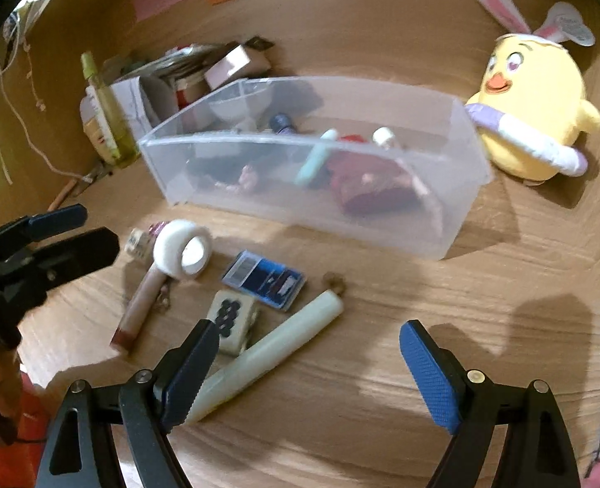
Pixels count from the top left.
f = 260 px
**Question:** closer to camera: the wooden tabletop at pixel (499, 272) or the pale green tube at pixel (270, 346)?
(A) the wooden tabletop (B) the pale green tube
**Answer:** B

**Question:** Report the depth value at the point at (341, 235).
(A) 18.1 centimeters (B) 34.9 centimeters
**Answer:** A

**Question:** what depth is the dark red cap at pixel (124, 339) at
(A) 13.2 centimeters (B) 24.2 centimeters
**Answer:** A

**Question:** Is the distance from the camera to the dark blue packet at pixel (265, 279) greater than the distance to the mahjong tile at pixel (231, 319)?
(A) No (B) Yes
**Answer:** B

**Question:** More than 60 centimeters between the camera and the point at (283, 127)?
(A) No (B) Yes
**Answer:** A

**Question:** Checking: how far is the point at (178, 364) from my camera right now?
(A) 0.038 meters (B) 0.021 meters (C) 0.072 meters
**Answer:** C

